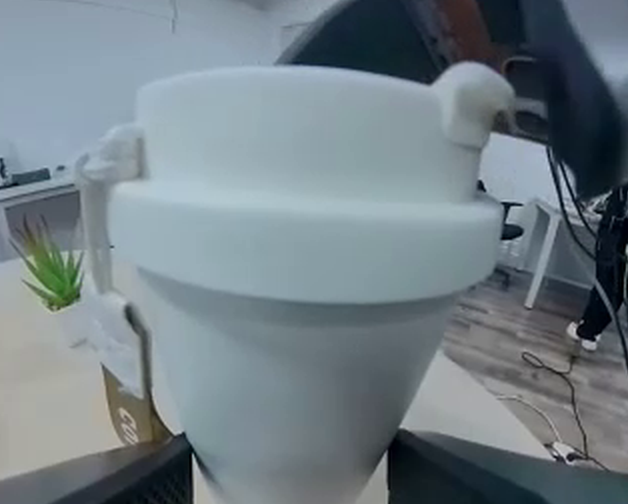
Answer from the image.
The distance between the lens and the bottle at (295,369) is four centimetres.
The distance from pixel (171,479) to the bottle at (295,369) is five centimetres.
distance from pixel (61,375) to pixel (19,209) is roughly two hundred thirty-seven centimetres
